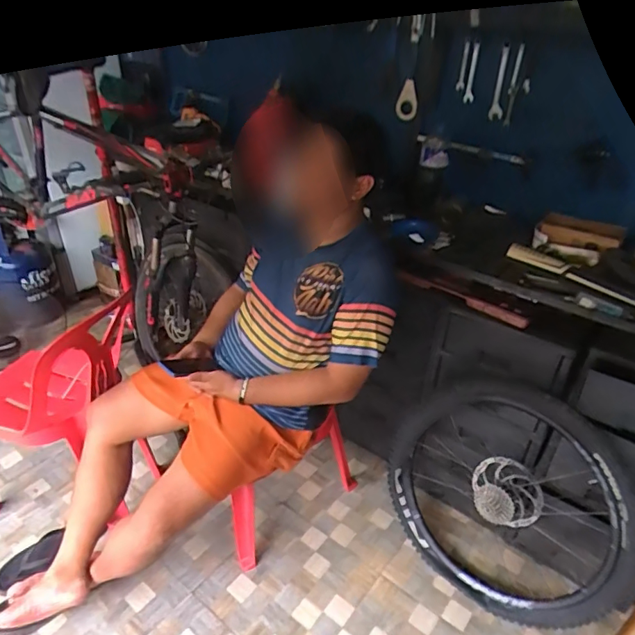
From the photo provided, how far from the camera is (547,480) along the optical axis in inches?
52.92

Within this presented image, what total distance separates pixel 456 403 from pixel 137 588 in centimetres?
106.1

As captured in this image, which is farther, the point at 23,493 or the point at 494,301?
the point at 23,493

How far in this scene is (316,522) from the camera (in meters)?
1.619

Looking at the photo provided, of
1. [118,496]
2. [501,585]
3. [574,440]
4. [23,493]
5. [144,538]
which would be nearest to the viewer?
[144,538]

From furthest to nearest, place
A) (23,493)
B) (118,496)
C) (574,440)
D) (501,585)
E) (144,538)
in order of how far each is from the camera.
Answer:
(23,493) > (501,585) > (118,496) > (574,440) > (144,538)

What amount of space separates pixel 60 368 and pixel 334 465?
3.300 feet

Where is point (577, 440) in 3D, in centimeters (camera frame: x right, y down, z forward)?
(65.2, 30.9, 123.7)

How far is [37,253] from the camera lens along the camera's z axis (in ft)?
7.408

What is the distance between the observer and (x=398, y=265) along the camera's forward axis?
1.369m

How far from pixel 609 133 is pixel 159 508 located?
1.505 meters

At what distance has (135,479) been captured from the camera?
1.736 meters

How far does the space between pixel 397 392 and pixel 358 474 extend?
1.376 ft

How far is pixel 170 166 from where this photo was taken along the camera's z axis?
118.6cm

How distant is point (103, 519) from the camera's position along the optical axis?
1.353 m

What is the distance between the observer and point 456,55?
4.912 ft

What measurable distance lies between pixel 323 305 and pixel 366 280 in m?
0.122

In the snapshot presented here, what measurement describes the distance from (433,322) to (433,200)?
0.395 m

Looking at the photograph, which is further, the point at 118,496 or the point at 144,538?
the point at 118,496

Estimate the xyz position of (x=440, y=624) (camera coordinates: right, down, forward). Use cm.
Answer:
(34.5, 85.9, 138.1)

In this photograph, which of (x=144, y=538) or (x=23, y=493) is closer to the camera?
(x=144, y=538)

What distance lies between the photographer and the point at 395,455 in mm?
1515

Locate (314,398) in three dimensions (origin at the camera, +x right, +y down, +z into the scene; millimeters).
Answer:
(-8, 201, 1226)
